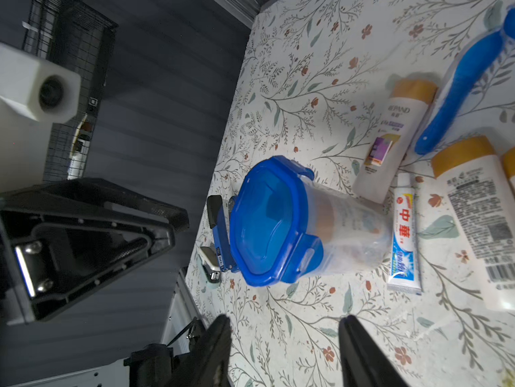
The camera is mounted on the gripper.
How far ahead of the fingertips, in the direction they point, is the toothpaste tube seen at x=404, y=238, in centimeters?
11.6

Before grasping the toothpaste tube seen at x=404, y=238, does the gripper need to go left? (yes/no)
No

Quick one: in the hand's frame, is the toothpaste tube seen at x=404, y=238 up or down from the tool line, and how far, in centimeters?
4.0 down

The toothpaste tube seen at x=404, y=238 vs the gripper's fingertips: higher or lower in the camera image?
Higher

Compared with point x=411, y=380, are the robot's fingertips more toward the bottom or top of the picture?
Top

